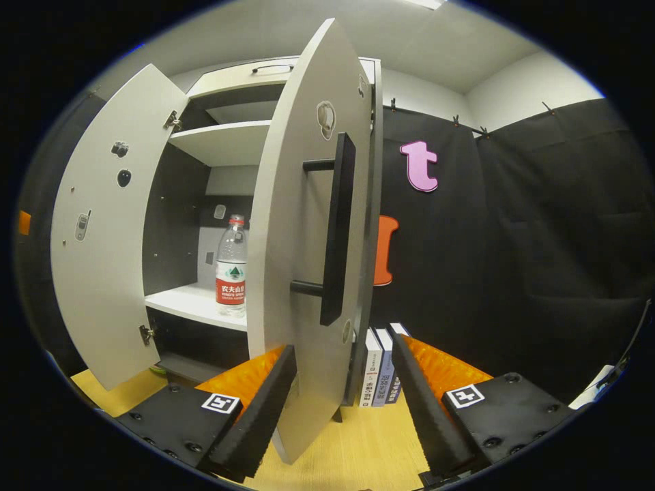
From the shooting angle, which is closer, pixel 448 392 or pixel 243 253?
pixel 448 392

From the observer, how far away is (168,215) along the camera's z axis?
1.419ft

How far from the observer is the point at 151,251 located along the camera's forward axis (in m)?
0.376

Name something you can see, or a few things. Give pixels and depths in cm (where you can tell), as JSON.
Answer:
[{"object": "bottle", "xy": [232, 268], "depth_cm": 36.1}, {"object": "wooden table", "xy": [370, 443]}, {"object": "shelf", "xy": [189, 300], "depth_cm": 40.6}]

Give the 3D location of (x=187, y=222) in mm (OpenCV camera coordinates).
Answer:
(-403, -77, 525)

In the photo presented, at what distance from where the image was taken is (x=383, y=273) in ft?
2.479

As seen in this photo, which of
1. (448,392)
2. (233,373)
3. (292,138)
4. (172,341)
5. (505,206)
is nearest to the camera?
(448,392)

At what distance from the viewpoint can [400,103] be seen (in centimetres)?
109.6

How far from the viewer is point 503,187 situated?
0.711m

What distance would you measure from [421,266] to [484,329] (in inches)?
19.64

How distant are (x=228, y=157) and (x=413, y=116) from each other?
865 millimetres

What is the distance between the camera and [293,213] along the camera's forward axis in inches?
5.79

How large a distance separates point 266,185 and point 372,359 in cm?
47.9

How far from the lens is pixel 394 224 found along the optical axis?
2.510 feet

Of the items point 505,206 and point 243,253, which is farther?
point 505,206

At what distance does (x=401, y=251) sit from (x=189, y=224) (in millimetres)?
726

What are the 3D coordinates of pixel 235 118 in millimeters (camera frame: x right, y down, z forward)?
(-287, -440, 511)

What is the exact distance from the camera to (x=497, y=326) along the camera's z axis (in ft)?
2.214
